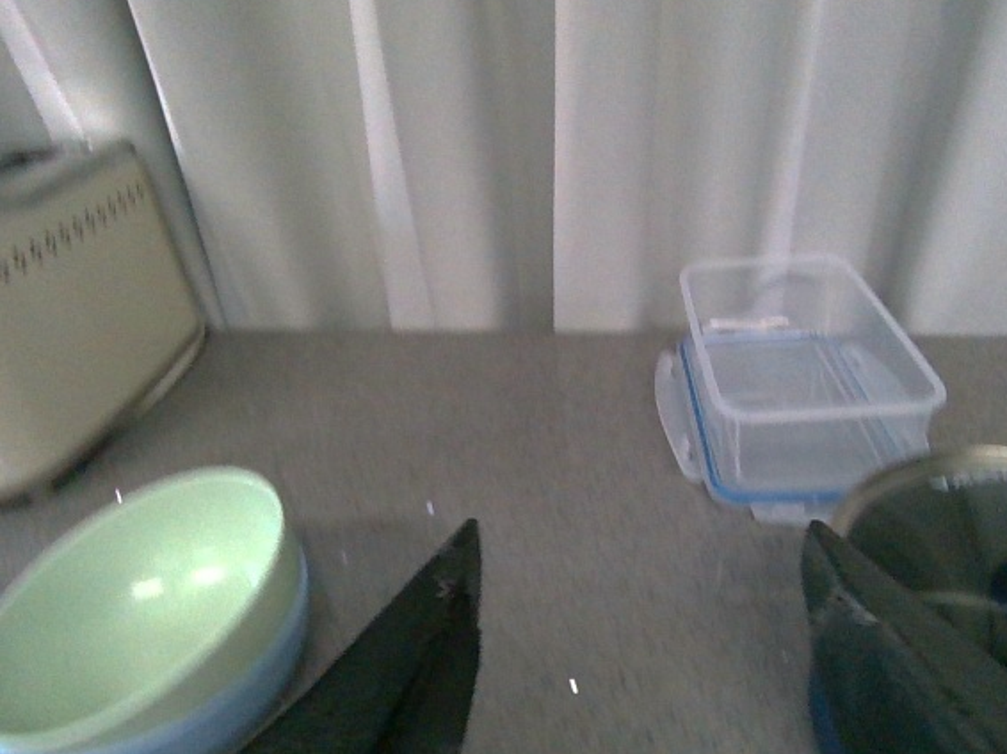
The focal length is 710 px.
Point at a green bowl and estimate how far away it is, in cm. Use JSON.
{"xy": [164, 594], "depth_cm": 36.8}
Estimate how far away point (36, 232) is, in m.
0.457
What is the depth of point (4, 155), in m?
0.547
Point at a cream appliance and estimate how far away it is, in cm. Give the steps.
Position in the image: (100, 317)
Edges: (102, 148), (102, 438)
Span in the image = 438 − 148 = 290 px
Actual span ≈ 21.9 cm
Depth = focal length × actual span / span in the image = 710 × 21.9 / 290 = 53.6 cm
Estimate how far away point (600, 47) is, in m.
0.504
